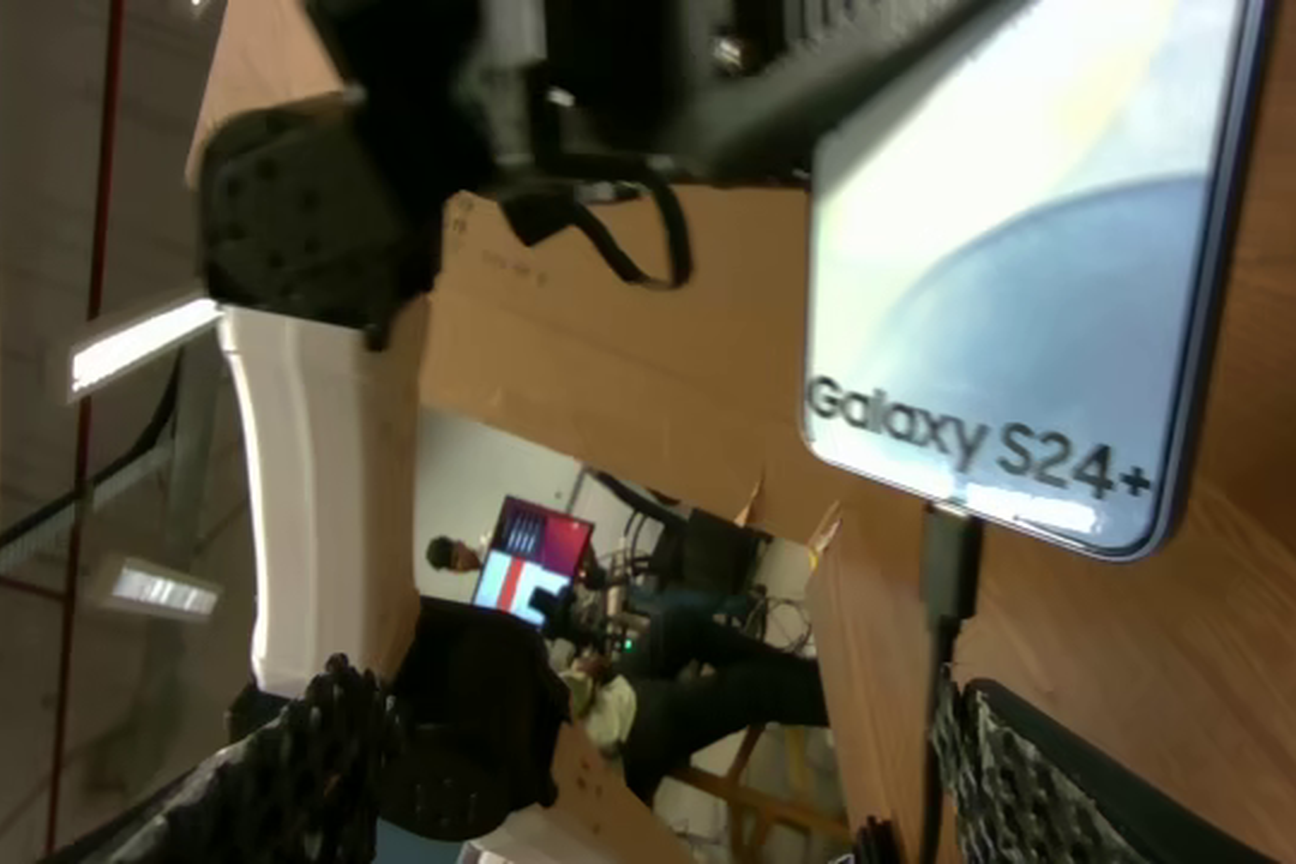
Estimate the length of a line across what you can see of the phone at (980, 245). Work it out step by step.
Physical size ≈ 7.0 cm
Opposite edges: (814, 217), (1223, 286)
Size in pixels = √((1223 - 814)² + (286 - 217)²) = 415 px
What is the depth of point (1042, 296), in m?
0.120
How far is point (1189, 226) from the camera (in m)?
0.103
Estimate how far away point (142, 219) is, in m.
3.275
